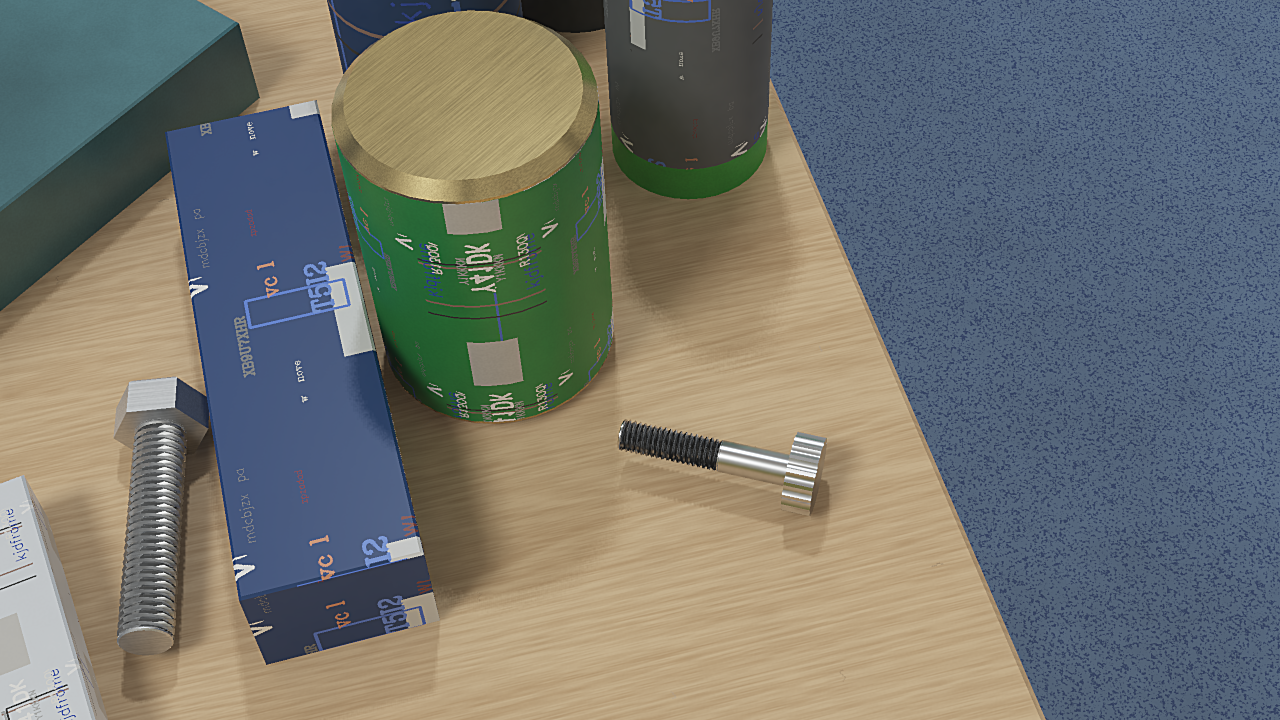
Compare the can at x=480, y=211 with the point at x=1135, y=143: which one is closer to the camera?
the can at x=480, y=211
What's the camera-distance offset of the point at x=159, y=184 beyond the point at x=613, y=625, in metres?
0.110 m
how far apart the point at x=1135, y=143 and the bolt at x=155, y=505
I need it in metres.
1.320 m
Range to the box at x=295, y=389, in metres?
0.513 m
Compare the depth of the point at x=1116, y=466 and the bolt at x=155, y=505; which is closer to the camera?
the bolt at x=155, y=505
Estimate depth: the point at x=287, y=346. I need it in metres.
0.523 m
